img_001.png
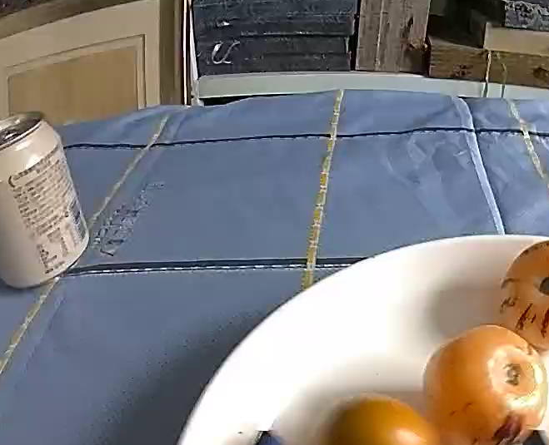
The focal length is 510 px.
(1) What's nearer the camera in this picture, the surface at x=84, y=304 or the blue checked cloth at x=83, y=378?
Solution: the blue checked cloth at x=83, y=378
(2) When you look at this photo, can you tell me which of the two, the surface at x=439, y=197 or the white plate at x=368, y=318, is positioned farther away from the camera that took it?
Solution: the surface at x=439, y=197
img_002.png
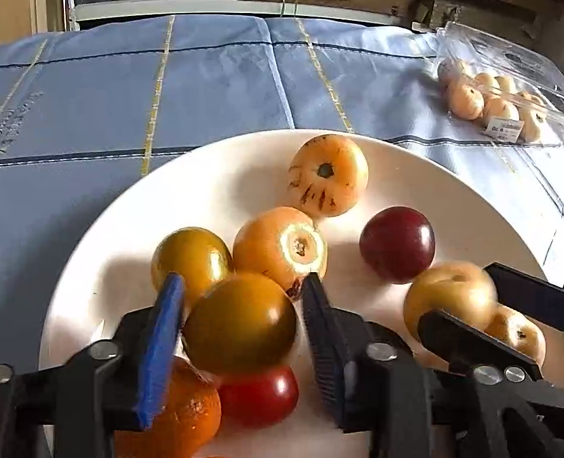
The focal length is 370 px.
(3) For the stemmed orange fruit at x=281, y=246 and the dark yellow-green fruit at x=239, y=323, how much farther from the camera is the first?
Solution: ~4.4 cm
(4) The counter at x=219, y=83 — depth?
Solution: ~30.6 cm
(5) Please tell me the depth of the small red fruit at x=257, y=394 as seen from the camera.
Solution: ~12.6 cm
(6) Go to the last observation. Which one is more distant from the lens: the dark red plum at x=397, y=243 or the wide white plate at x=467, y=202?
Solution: the wide white plate
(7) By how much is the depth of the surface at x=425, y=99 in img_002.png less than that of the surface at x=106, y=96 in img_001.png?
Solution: 82.3 cm
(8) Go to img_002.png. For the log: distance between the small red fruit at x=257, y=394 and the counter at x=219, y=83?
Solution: ~26.8 cm
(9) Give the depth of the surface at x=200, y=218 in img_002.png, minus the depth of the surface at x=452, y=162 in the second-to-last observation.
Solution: -16.5 cm
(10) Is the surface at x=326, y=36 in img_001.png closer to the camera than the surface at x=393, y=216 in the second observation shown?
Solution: no
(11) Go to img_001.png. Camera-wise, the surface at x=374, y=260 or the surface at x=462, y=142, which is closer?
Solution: the surface at x=374, y=260
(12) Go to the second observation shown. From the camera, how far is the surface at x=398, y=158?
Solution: ~22.1 cm
